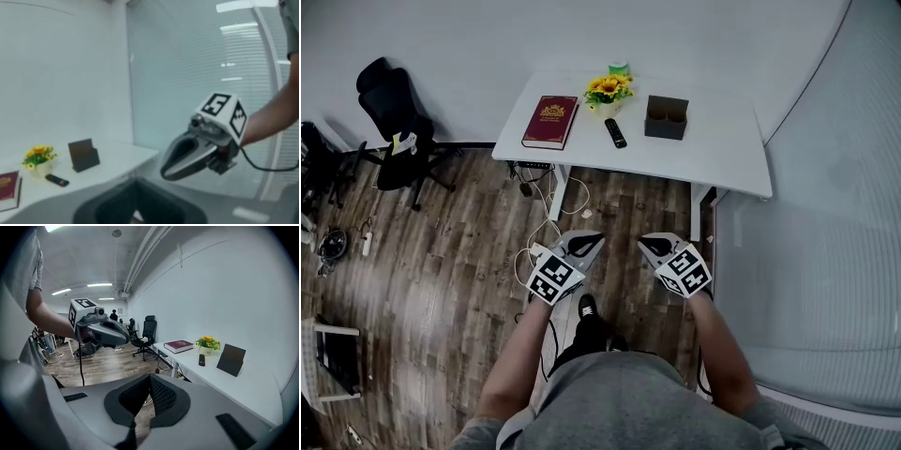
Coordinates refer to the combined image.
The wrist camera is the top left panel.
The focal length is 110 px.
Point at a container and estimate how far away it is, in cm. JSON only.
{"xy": [84, 154], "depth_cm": 59.5}
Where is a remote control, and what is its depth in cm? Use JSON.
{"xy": [55, 179], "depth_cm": 43.8}
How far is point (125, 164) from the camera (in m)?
0.656
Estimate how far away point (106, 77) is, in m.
1.156
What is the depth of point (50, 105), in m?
0.768
